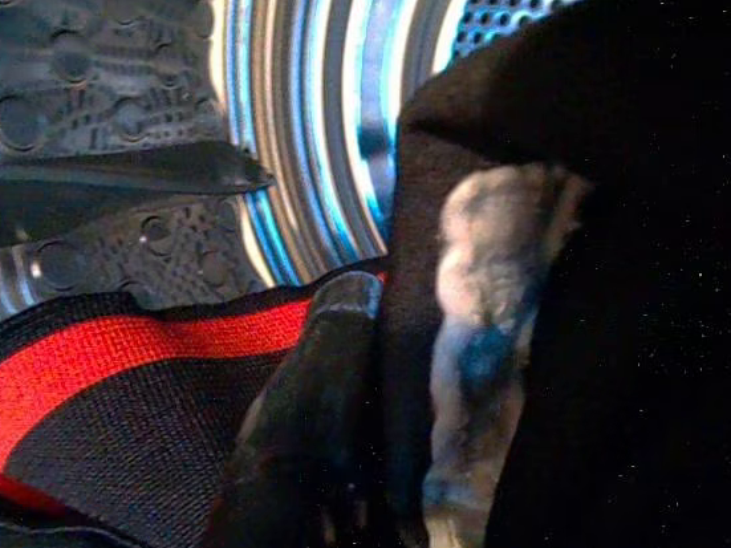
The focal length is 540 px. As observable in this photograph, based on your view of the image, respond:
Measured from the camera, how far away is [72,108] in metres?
0.295

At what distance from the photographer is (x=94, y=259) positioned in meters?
0.295

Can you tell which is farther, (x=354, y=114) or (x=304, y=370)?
(x=354, y=114)

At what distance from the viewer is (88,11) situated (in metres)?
0.287

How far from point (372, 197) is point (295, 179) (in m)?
0.064

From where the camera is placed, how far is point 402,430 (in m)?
0.073

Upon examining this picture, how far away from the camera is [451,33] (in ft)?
1.293

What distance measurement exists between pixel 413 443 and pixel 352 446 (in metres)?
0.011

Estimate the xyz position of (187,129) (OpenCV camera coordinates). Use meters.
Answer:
(-0.126, -0.103, 0.382)

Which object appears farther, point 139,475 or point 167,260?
point 167,260

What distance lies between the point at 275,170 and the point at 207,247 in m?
0.099

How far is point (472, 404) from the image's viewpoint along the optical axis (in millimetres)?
73

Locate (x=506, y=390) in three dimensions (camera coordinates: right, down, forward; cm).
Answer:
(1.9, 1.6, 7.3)

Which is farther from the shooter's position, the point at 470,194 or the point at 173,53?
the point at 173,53

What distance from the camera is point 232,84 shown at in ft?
1.322

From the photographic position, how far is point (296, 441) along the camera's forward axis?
62mm

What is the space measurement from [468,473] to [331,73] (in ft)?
1.251

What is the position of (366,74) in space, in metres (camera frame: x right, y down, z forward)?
(0.001, -0.153, 0.407)

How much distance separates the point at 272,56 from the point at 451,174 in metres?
0.364

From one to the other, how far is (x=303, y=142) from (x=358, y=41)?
0.087 meters

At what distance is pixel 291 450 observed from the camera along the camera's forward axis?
0.199 feet
